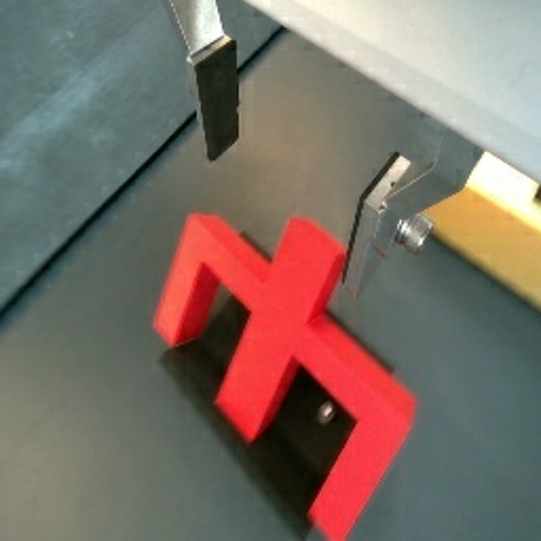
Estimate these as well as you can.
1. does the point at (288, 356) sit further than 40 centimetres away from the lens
No.
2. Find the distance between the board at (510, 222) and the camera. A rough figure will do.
In this image, the depth of the board at (510, 222) is roughly 22 centimetres.
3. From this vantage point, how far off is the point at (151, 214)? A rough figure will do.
The point at (151, 214) sits 31 centimetres from the camera.
